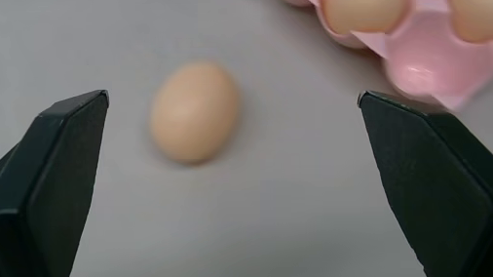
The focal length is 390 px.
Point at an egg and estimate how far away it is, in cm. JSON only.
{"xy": [196, 105], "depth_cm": 15.8}
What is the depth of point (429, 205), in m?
0.074
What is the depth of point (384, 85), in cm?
20.1
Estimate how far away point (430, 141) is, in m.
0.074
